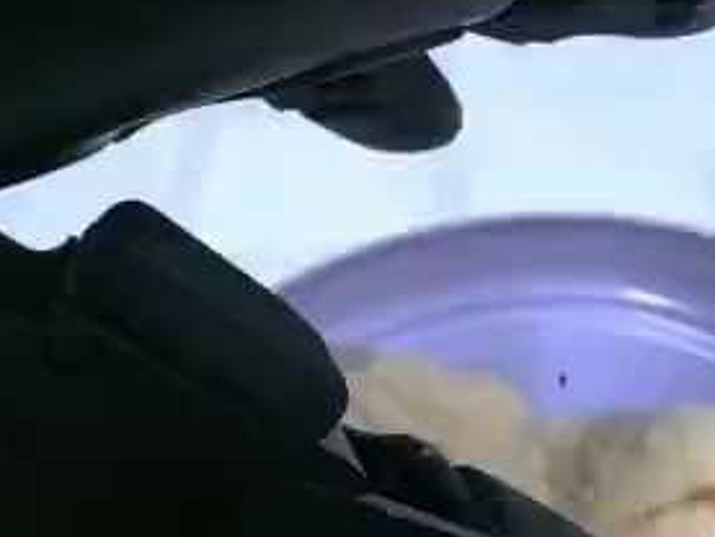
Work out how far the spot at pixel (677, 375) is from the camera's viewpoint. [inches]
9.8 in
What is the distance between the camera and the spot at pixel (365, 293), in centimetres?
27.2 cm
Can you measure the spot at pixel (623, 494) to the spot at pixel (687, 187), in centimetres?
18.7 cm
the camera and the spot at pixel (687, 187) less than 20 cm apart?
no
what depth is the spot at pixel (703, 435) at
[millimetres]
155 mm
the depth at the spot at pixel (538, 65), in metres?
0.399 m
